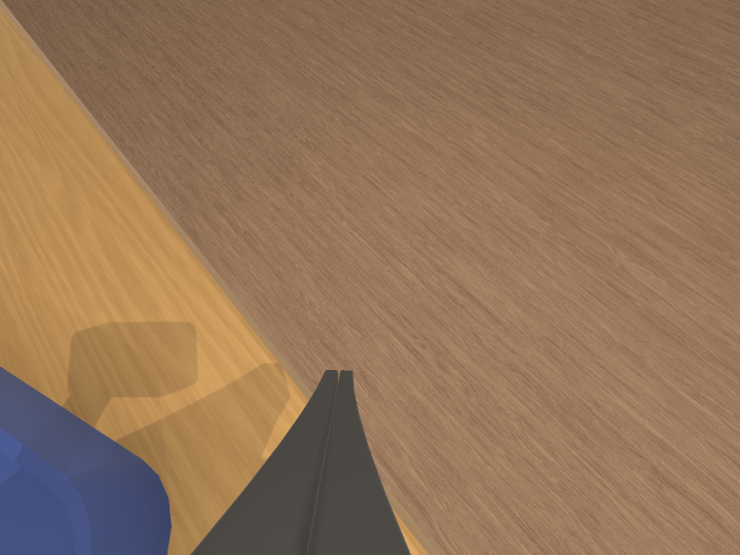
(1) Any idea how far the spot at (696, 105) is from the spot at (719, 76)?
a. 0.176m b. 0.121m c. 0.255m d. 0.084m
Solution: a
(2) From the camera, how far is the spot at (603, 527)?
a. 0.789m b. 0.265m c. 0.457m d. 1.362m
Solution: a
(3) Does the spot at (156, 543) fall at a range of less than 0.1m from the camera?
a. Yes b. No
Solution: b
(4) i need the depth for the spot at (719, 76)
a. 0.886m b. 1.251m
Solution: b
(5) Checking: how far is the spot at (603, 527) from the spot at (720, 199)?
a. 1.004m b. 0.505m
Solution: a
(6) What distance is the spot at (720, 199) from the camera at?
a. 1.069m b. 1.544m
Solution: a
